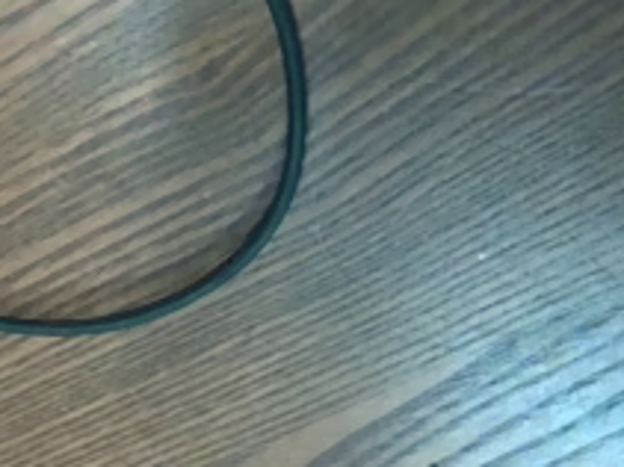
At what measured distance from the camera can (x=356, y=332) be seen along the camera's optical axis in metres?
0.232

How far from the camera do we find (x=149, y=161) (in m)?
0.220

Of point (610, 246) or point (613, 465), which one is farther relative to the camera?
point (613, 465)

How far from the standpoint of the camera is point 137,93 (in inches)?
8.40

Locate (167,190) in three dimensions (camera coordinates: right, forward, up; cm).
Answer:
(-3.4, 22.3, 1.0)

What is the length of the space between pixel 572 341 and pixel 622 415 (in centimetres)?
2.4

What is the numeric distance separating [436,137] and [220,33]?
5.1 cm

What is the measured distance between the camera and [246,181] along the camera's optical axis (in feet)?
0.720

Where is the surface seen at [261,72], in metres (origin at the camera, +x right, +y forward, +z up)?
(-0.011, 0.209, 0.035)

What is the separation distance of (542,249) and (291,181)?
0.058 metres

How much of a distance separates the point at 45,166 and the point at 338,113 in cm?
7.0

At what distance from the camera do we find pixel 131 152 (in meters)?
0.219

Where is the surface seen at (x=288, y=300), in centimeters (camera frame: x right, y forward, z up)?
(-0.6, 23.1, -1.6)

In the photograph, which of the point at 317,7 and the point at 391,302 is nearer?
the point at 317,7

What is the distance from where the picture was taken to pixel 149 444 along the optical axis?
0.830 ft

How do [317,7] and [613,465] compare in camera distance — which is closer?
[317,7]

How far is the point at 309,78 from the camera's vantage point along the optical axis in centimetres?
20.8

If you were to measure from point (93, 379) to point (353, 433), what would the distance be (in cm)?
6.9

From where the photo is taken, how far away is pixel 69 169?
223 mm

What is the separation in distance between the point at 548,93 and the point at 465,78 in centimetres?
1.7

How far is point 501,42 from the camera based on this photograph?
20.1cm
